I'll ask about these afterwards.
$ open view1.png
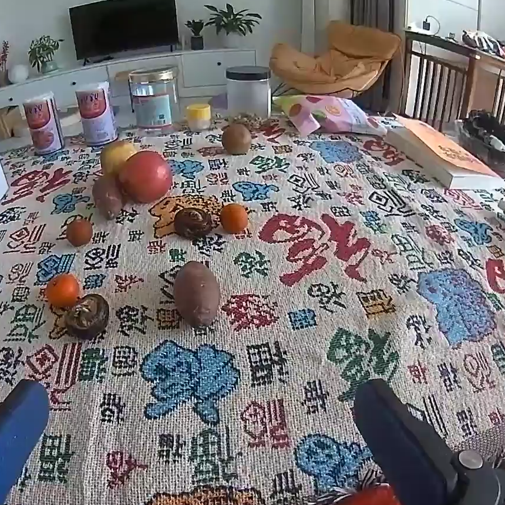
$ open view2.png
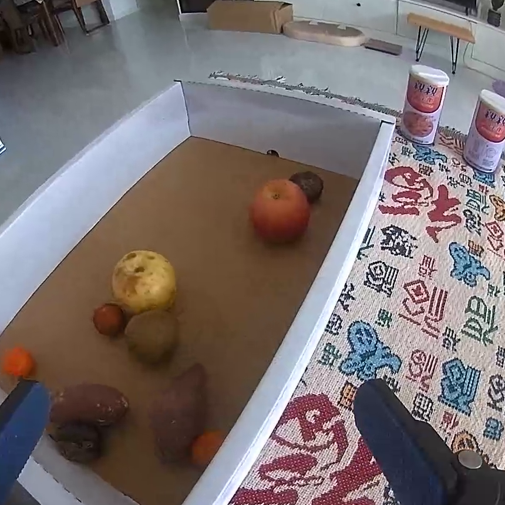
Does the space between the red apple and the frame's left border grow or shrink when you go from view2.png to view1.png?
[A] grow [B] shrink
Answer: [B]
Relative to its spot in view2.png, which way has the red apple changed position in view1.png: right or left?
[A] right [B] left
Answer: [B]
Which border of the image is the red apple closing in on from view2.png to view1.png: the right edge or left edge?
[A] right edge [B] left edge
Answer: [B]
